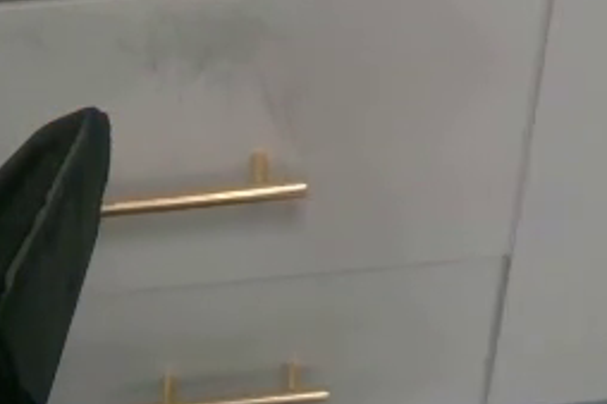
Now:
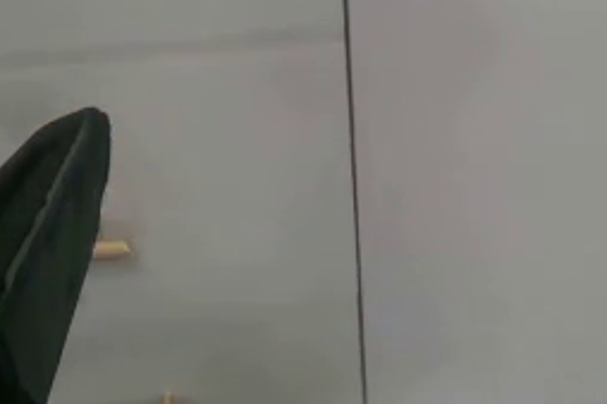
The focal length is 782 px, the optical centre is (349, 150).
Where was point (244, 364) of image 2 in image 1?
[374, 332]
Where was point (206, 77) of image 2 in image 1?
[408, 9]
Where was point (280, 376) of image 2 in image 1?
[406, 346]
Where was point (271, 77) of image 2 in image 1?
[474, 11]
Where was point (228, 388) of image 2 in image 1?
[351, 359]
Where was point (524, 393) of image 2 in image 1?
out of view
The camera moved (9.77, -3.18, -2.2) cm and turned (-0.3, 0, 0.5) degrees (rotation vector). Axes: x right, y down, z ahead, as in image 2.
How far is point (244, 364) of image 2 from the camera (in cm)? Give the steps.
In image 1: (374, 332)
Lens distortion: small
Corrected for the turn = (374, 332) rotated by (0.3, 0, -0.5) degrees = (376, 327)
Disparity in x = 376 - 244 = 132 px
Pixels from centre = 376 - 349 = 27 px
Depth = (focal length * move right - pixels from centre * move ahead) / disparity = (782 * 9.77 - 27 * (-2.2)) / 132 = (7640.14 - (-59.4)) / 132 = 7699.54 / 132 = 58.3 cm
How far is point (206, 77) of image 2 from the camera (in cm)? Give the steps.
In image 1: (408, 9)
Lens distortion: small
Corrected for the turn = (408, 9) rotated by (0.3, 0, -0.5) degrees = (407, 4)
Disparity in x = 407 - 206 = 201 px
Pixels from centre = 407 - 349 = 58 px
Depth = (focal length * move right - pixels from centre * move ahead) / disparity = (782 * 9.77 - 58 * (-2.2)) / 201 = (7640.14 - (-127.6)) / 201 = 7767.74 / 201 = 38.6 cm
